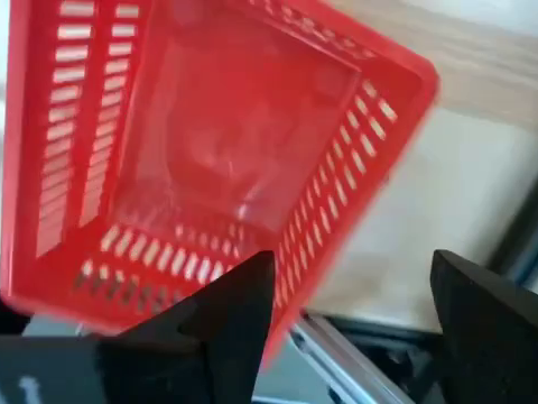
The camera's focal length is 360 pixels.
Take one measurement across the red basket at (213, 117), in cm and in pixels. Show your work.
True size ≈ 13.0 cm
Opposite edges: (4, 165), (383, 180)
Size in the image = sqrt((383 - 4)^2 + (180 - 165)^2) = 379 px
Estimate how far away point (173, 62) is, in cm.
16.1
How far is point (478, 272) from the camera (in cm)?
8.7
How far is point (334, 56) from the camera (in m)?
0.16
